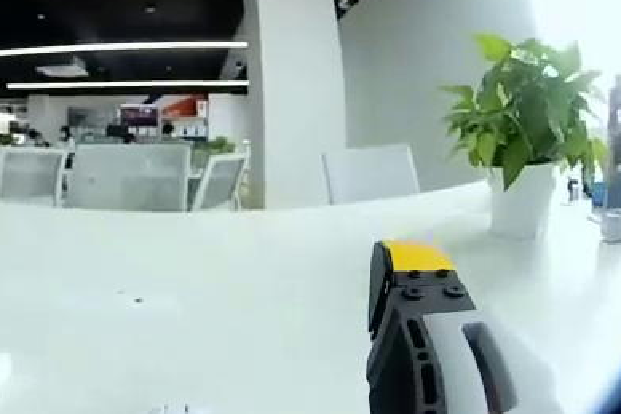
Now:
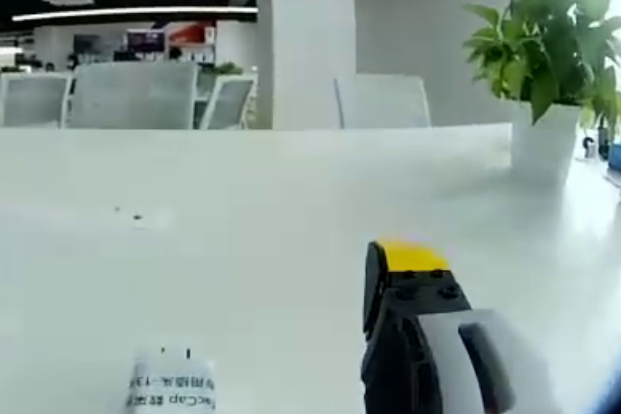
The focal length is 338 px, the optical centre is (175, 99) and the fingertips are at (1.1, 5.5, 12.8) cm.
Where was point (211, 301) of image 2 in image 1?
[206, 368]
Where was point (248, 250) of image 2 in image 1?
[239, 326]
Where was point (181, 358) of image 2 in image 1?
[180, 412]
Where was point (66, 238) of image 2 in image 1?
[72, 317]
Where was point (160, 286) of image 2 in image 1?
[160, 358]
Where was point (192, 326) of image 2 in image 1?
[192, 386]
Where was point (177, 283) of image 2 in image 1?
[176, 355]
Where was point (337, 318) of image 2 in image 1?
[329, 372]
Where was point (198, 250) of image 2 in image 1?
[194, 327]
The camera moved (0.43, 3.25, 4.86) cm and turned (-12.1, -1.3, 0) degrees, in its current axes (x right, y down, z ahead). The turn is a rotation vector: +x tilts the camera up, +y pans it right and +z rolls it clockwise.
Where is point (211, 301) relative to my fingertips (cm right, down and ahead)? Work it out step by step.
In image 1: (206, 368)
Lens distortion: too large to triangulate
Depth ≈ 22.4 cm
Right of the camera ≈ 2.8 cm
Down from the camera ≈ 15.4 cm
Offset = (right, down, depth) − fingertips = (2.8, 15.4, 22.4) − (1.1, 5.5, 12.8) = (1.7, 9.9, 9.6) cm
Between the fingers? no
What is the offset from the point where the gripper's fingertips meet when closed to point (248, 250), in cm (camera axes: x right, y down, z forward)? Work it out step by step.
In image 1: (239, 326)
Lens distortion: too large to triangulate
Depth ≈ 30.2 cm
Right of the camera ≈ 7.2 cm
Down from the camera ≈ 14.7 cm
Offset = (right, down, depth) − fingertips = (7.2, 14.7, 30.2) − (1.1, 5.5, 12.8) = (6.1, 9.2, 17.4) cm
Between the fingers? no
